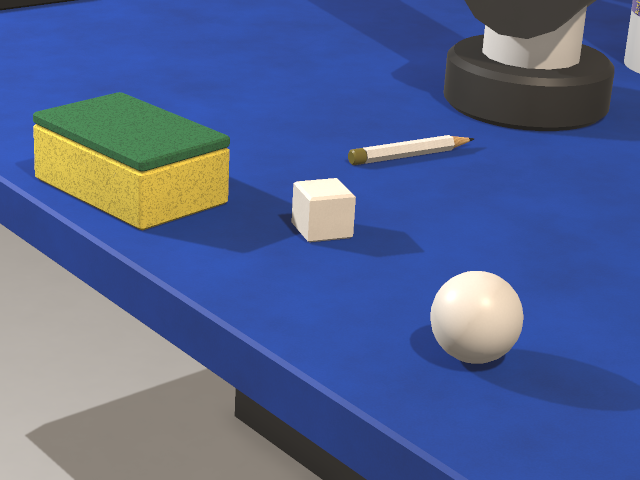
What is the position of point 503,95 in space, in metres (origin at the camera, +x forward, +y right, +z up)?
(0.887, 0.115, 0.091)

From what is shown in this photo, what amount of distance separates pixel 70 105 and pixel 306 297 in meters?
0.200

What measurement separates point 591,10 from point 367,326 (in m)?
0.628

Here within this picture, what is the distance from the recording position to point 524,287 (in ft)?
2.242

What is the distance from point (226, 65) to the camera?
0.987 meters

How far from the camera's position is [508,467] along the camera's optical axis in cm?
53.7

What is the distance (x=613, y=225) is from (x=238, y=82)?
0.304m

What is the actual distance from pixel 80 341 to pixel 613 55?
135.5 cm

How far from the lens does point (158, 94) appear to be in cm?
92.1

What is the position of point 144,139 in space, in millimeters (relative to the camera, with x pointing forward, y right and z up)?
(732, -91, 52)

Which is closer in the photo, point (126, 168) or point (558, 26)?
point (126, 168)

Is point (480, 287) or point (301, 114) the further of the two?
point (301, 114)

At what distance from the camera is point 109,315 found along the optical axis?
2326mm

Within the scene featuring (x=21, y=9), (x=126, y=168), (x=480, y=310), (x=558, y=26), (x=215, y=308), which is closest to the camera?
(x=480, y=310)

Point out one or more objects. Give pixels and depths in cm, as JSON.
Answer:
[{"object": "ball", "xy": [476, 317], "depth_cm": 58.8}, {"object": "pencil", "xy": [405, 149], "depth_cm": 83.3}]

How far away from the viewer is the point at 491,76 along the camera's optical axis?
88.8 cm

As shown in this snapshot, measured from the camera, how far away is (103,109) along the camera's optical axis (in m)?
0.771

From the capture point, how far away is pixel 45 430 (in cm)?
199.5
